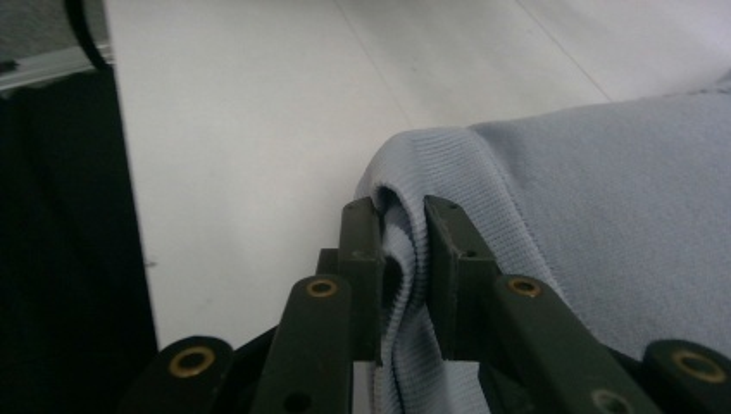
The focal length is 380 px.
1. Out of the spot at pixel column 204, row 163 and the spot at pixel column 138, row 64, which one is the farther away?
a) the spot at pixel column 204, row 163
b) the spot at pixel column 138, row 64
b
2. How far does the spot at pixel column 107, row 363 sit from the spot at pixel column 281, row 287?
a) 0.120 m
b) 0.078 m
a
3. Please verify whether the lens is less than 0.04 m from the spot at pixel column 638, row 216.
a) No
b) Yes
a
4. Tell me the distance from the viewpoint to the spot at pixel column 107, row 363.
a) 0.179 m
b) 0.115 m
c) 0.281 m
a
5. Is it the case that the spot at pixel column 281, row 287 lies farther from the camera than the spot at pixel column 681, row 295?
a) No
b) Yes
b
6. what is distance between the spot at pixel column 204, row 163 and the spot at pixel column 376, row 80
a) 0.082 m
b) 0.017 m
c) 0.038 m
a
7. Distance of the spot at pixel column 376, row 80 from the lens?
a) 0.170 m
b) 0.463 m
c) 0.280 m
a
